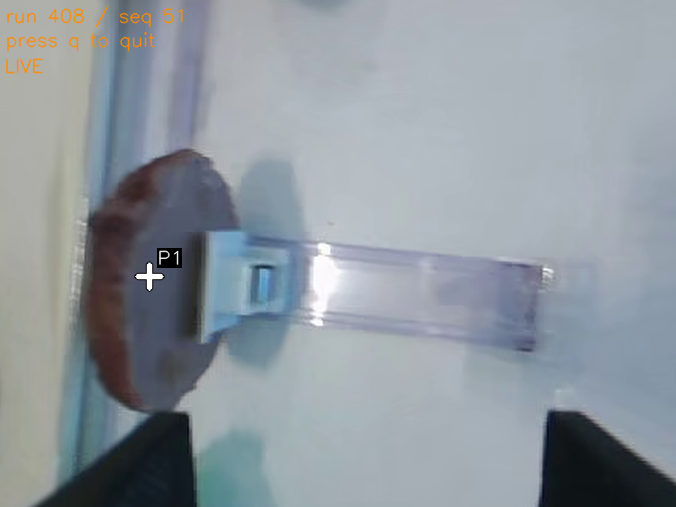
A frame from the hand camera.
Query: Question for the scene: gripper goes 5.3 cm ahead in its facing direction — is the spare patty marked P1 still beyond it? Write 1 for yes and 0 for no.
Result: 1
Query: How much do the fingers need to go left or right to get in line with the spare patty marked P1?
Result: Just about 6.6 cm to the left.
